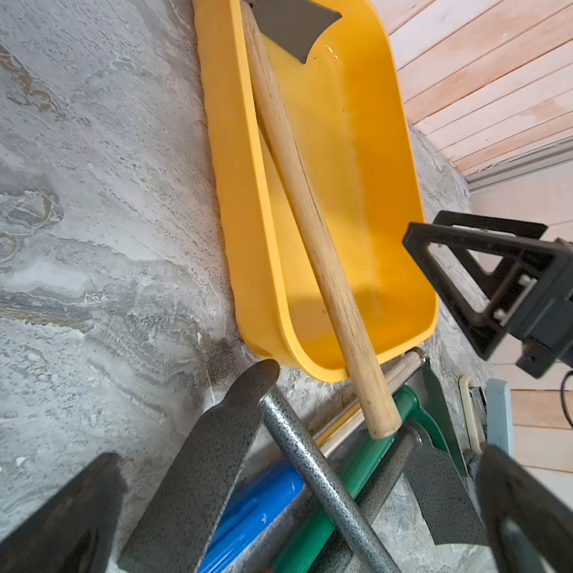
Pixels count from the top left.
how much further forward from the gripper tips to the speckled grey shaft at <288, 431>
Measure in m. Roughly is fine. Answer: roughly 0.10 m
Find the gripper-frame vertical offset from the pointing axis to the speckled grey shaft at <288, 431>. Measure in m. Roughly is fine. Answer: down by 0.12 m
